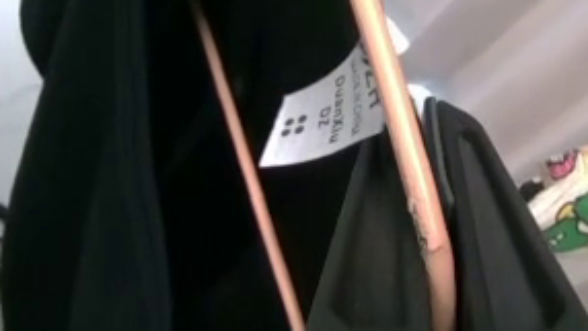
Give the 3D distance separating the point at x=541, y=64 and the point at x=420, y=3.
Best guess: 43.9 cm.
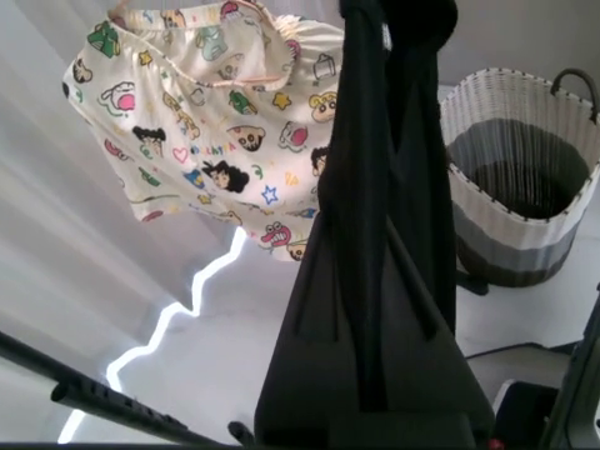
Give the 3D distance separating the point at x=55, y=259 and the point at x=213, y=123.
Best guess: 91.2 cm.
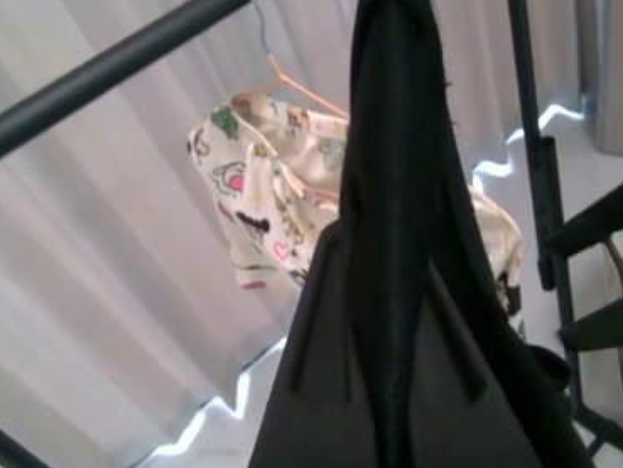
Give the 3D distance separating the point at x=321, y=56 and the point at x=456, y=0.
Best guess: 44.7 cm.
